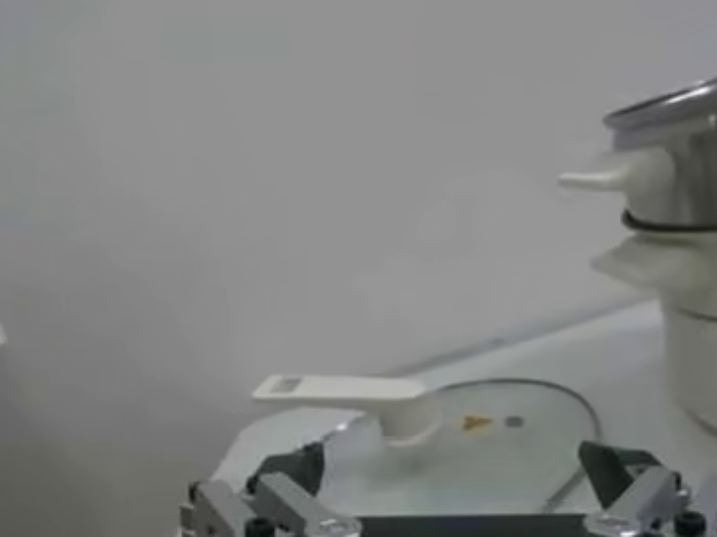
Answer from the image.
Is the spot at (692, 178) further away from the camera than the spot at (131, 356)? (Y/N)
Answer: N
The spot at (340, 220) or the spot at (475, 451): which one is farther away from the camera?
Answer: spot at (340, 220)
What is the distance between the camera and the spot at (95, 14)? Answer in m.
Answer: 0.751
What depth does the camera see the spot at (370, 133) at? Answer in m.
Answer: 0.745
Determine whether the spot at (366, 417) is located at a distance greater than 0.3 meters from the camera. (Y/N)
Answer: Y
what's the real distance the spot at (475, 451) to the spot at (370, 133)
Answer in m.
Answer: 0.390
